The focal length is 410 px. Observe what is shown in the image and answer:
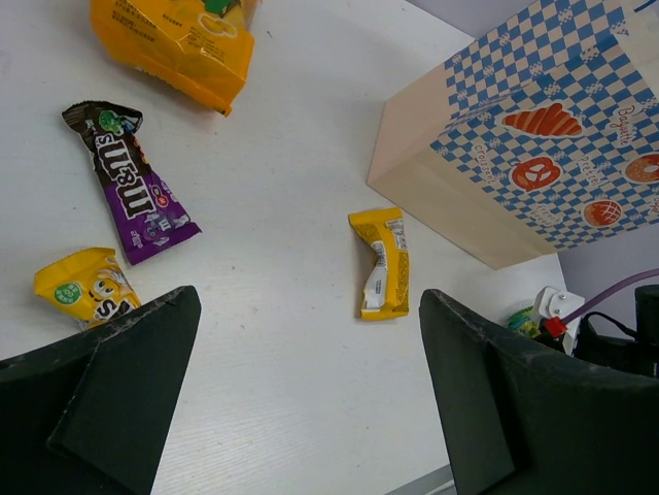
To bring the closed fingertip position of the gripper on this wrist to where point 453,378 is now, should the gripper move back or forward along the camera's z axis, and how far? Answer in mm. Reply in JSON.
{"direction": "back", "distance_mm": 38}

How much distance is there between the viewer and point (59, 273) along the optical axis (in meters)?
0.277

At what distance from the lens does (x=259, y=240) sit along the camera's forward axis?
0.406 m

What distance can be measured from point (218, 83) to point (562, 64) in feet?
0.940

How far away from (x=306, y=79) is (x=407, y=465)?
1.522ft

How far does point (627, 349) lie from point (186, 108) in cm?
54.3

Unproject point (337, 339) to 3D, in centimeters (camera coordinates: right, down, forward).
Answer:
(1.7, 9.3, 42.9)

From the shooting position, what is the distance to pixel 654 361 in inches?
16.97

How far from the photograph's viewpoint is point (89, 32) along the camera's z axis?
0.358 meters

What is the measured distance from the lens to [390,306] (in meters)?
0.454

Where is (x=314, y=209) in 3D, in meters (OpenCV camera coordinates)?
(-0.008, -0.047, 0.456)

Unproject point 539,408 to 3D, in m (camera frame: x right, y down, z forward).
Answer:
(0.036, 0.026, 0.066)

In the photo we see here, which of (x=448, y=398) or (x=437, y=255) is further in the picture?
(x=437, y=255)

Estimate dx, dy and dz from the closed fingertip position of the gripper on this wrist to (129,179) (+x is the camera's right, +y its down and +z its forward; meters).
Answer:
(-0.151, -0.075, 0.176)

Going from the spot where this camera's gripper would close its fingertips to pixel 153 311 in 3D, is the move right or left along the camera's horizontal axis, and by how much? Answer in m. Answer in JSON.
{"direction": "left", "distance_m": 0.043}

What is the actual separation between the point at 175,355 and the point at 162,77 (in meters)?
0.308

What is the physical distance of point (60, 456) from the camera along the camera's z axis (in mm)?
74

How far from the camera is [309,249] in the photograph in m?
0.438

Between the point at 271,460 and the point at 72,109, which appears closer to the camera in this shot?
the point at 72,109

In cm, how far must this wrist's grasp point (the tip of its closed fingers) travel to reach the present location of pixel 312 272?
28.3

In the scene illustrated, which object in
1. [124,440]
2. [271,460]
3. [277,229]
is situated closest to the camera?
[124,440]

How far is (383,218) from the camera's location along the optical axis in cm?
48.3

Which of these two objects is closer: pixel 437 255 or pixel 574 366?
pixel 574 366

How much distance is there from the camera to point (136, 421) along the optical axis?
0.103m

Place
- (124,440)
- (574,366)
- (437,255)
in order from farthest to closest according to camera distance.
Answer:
(437,255), (124,440), (574,366)

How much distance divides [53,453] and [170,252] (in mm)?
295

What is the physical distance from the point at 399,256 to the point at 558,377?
40.2 centimetres
